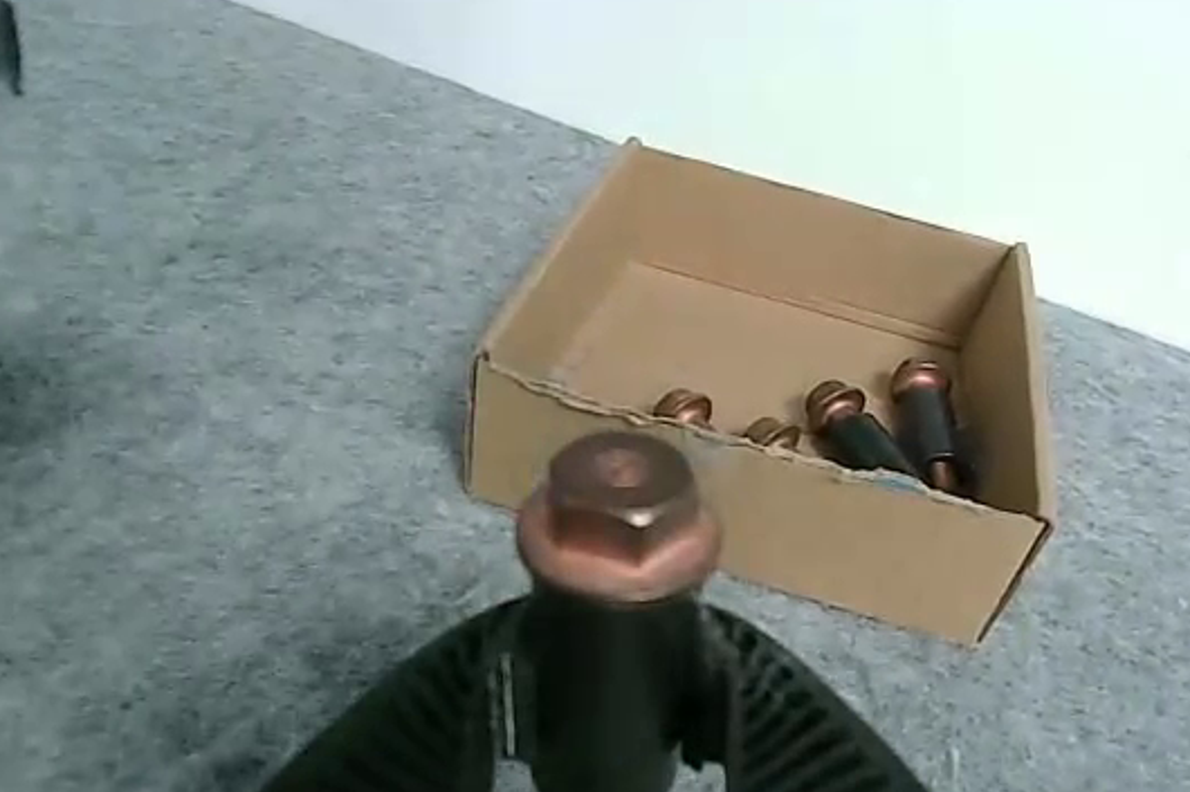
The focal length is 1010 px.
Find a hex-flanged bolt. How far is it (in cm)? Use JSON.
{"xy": [618, 528], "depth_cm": 9.6}
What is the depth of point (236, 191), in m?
0.397
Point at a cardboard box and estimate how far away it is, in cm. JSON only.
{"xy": [742, 288], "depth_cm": 39.8}
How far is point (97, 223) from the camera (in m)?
0.363
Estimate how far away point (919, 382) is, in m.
0.347
